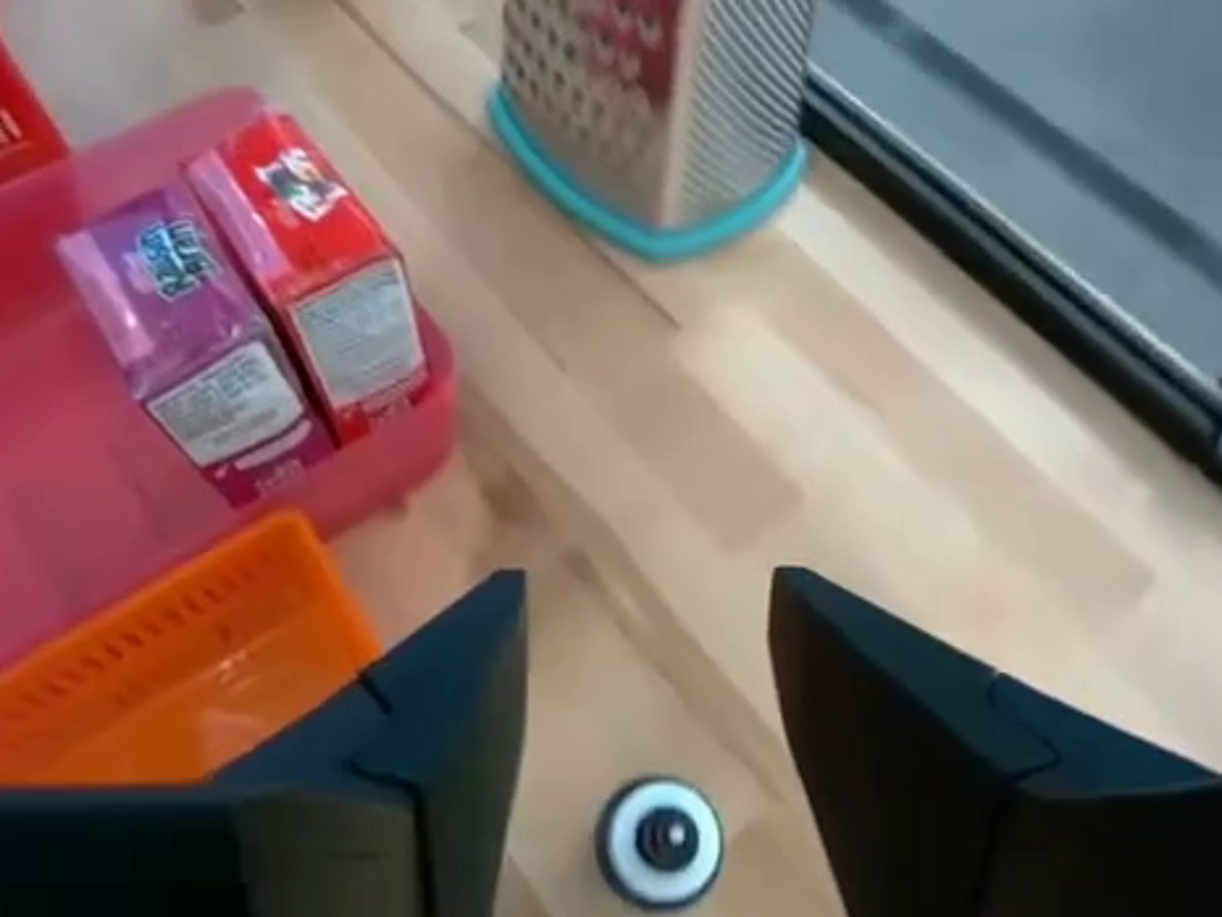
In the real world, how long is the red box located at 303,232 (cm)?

10.3 centimeters.

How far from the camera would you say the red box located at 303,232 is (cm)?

25.4 centimeters.

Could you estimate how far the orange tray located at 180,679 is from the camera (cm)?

About 31.4 centimeters.

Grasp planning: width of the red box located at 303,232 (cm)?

Somewhere near 3.8 centimeters.

